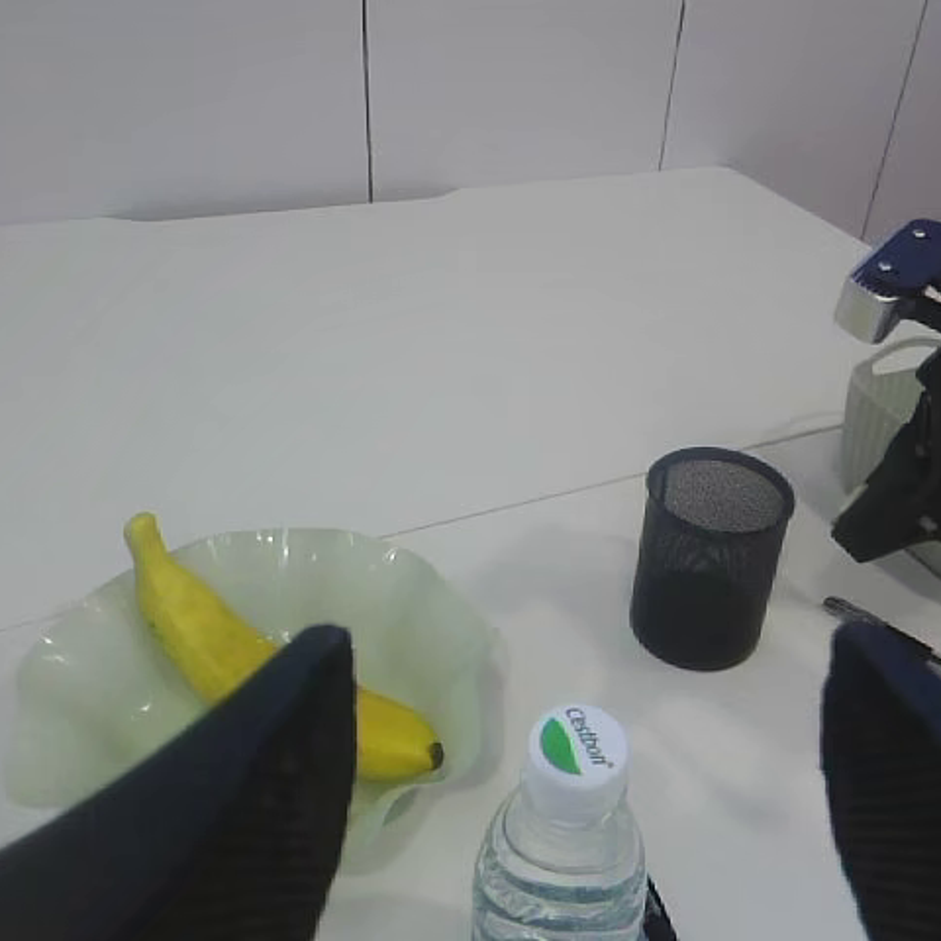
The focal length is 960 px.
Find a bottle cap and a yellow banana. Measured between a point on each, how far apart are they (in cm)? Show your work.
Bottle cap: pixel (577, 745), depth: about 29.2 cm
Yellow banana: pixel (206, 638), depth: about 49.5 cm
Gap across the image: about 18.8 cm
Depth gap = 49.5 - 29.2 = 20.3 cm
Straight-line distance = sqrt(gap across the image^2 + depth gap^2) = sqrt(18.8^2 + 20.3^2) = 27.7 cm
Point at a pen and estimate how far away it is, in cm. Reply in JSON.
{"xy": [834, 606], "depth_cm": 61.1}
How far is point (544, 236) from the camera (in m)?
1.074
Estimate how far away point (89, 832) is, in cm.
7.5
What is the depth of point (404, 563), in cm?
54.0
